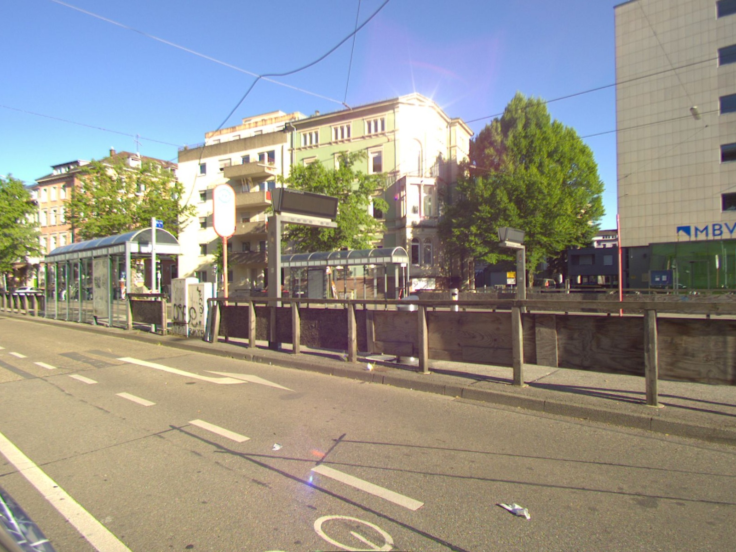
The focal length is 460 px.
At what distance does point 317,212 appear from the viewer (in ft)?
32.5

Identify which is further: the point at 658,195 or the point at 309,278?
the point at 658,195

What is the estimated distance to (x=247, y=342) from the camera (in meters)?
10.8

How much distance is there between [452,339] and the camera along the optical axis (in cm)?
636

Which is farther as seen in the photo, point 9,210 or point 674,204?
point 9,210

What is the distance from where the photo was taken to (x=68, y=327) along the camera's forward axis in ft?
50.9

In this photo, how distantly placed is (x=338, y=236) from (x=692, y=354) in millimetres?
30974

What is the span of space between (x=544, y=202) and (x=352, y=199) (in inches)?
526

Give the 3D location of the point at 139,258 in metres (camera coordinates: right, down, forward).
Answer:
(-8.24, -0.60, 16.47)

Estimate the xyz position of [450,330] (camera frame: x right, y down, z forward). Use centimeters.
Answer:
(115, 73, 641)

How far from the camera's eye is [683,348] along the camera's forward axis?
15.2ft

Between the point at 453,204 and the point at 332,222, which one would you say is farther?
the point at 453,204

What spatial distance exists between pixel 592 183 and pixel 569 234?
12.7 feet

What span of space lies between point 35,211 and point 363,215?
50.4 meters

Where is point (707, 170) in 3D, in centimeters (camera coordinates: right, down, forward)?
(2378, -715, 3225)

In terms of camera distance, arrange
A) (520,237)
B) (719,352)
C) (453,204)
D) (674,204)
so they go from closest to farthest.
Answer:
(719,352)
(520,237)
(674,204)
(453,204)

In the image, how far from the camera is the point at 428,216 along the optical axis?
37.2m

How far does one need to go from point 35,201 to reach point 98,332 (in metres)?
64.5

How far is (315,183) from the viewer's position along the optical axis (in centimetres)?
3441

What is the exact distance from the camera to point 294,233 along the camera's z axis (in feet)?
119

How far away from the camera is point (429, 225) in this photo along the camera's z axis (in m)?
37.0

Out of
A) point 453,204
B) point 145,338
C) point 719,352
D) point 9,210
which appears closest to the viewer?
point 719,352

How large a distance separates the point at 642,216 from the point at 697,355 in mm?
35312
